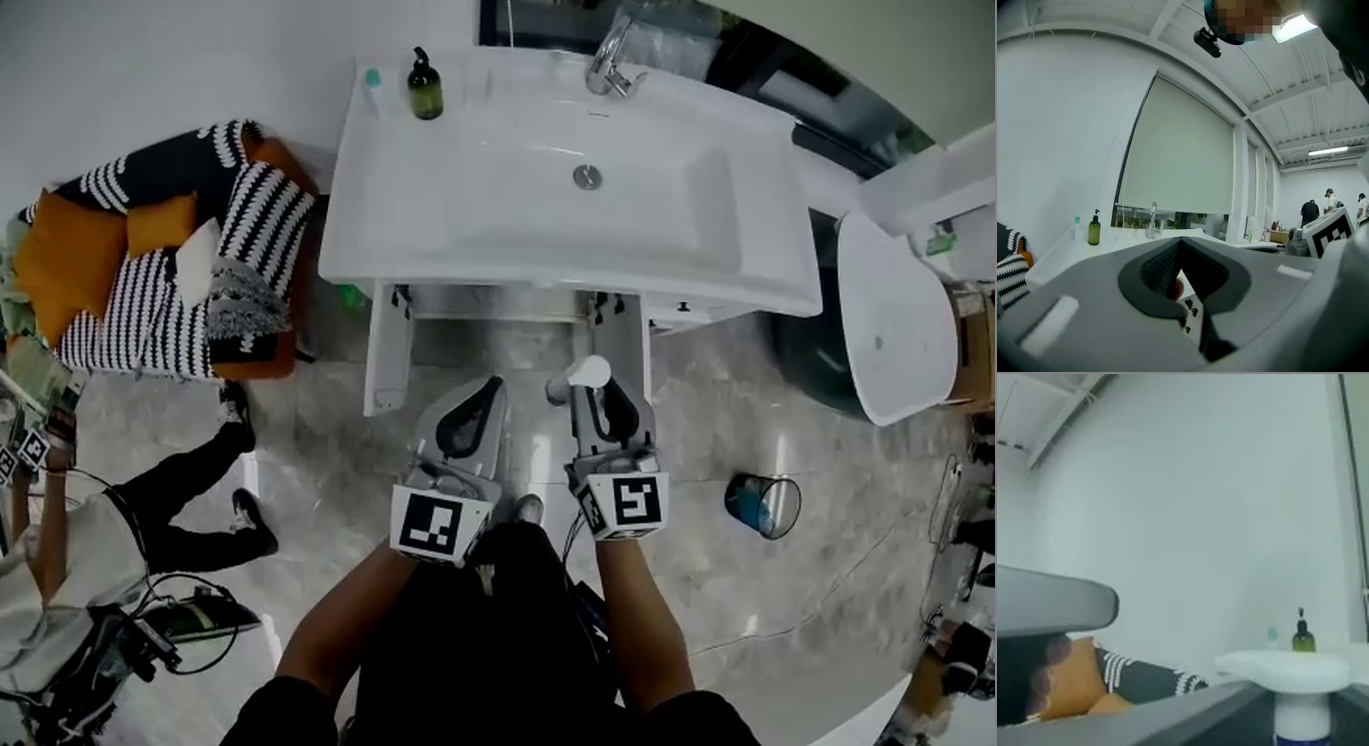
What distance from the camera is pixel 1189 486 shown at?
117.2cm

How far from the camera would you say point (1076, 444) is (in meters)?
2.539

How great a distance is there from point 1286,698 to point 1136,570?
1.403 m

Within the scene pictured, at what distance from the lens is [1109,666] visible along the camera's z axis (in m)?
1.553

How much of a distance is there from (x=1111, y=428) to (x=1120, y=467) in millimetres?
434

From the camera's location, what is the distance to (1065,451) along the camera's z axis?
9.184 feet

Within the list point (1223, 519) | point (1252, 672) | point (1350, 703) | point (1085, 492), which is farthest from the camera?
point (1085, 492)

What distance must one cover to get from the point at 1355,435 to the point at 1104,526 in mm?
1524

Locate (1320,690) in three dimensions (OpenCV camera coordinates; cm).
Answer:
(4.7, 5.1, 8.6)

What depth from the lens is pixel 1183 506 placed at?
1201mm

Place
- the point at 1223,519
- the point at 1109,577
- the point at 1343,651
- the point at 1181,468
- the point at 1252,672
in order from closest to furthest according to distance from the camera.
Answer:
the point at 1252,672 < the point at 1343,651 < the point at 1223,519 < the point at 1181,468 < the point at 1109,577

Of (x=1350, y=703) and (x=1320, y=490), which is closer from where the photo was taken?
(x=1350, y=703)

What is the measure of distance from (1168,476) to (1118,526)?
0.499 metres

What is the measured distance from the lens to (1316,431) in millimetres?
720

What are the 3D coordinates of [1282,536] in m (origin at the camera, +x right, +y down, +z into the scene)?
(0.306, -0.073, 0.805)

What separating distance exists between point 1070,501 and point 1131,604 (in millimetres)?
1349

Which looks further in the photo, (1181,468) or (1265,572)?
(1181,468)

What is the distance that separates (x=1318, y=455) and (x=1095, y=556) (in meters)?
1.550

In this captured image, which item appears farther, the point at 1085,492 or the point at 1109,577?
the point at 1085,492

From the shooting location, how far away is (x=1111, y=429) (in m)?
1.921

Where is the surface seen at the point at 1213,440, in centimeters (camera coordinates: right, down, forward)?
(10.0, -49.6, 108.7)

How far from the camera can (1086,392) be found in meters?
2.240

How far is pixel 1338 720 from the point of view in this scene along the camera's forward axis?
83 mm
